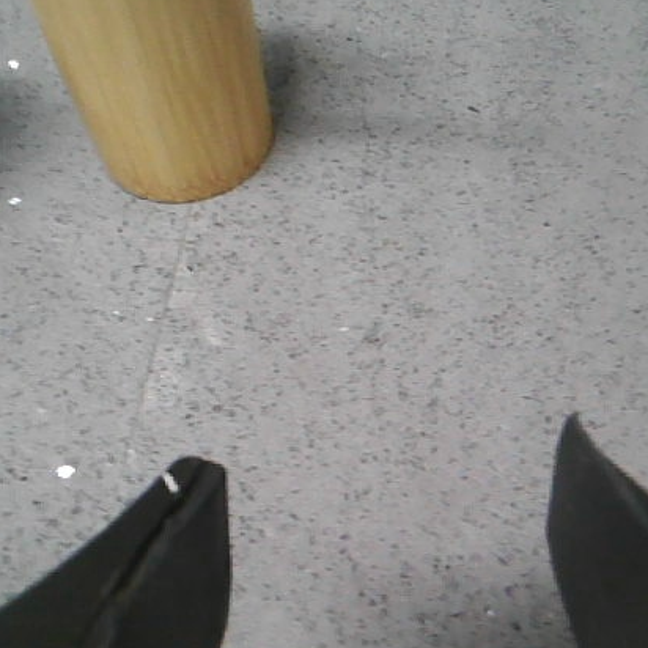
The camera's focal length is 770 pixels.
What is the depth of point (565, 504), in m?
0.11
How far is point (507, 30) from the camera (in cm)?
40.0
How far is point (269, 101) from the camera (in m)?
0.38
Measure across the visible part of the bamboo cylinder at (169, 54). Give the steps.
Physical size ≈ 7.5 cm
Edges: (63, 74), (256, 39)
Size in the image = √((256 − 63)² + (74 − 39)²) = 196 px
